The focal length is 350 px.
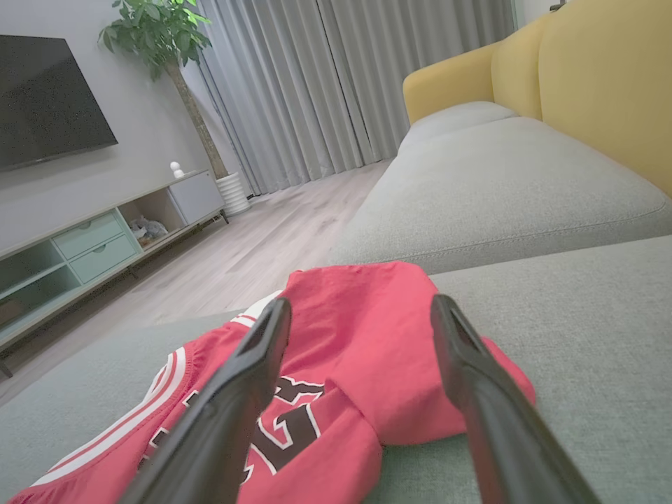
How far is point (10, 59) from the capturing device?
201.9 centimetres

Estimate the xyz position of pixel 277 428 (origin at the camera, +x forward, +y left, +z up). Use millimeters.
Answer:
(194, 34, -102)

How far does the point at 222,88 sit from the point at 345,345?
13.307 feet

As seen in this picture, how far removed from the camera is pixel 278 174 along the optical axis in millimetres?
3950

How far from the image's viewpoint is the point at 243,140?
12.803ft

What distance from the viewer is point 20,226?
6.483 ft

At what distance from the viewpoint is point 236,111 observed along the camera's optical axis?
3798 millimetres

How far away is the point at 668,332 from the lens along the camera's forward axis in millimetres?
192

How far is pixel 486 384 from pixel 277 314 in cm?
5.8

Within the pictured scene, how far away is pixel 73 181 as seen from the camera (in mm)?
2310

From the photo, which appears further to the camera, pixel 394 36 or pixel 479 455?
pixel 394 36

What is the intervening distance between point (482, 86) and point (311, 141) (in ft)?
6.051

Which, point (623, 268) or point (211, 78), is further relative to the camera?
point (211, 78)

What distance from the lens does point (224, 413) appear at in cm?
6.8

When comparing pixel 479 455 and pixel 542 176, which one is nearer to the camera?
pixel 479 455

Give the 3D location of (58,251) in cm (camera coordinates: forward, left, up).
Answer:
(185.3, 144.7, 0.0)

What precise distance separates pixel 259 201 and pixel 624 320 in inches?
145.36

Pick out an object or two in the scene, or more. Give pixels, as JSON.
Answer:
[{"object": "garment", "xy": [356, 335]}]
